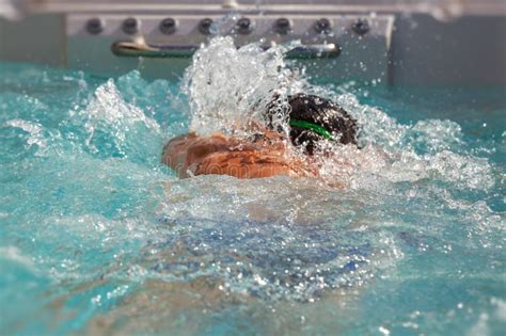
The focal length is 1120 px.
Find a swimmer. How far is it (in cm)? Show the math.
Location: (265, 145)
Edge pixels: (162, 162), (354, 124)
Size in the image = sqrt((354 - 162)^2 + (162 - 124)^2) = 196 px
Actual size: about 54.1 cm
Distance = focal length * actual size / size in the image = 1120 * 54.1 / 196 = 309.1 cm
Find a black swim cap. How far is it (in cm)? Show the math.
Location: (319, 122)
Edge pixels: (290, 113), (356, 132)
Size in the image = sqrt((356 - 290)^2 + (132 - 113)^2) = 69 px
Actual size: about 18.8 cm
Distance = focal length * actual size / size in the image = 1120 * 18.8 / 69 = 305.2 cm
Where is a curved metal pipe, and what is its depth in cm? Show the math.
Location: (190, 49)
Edge pixels: (111, 49), (340, 51)
Size in the image = sqrt((340 - 111)^2 + (51 - 49)^2) = 229 px
Actual size: about 86.1 cm
Distance = focal length * actual size / size in the image = 1120 * 86.1 / 229 = 421.1 cm
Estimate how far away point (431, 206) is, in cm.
294.6
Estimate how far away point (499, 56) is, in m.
4.261
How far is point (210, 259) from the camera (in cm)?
257.8
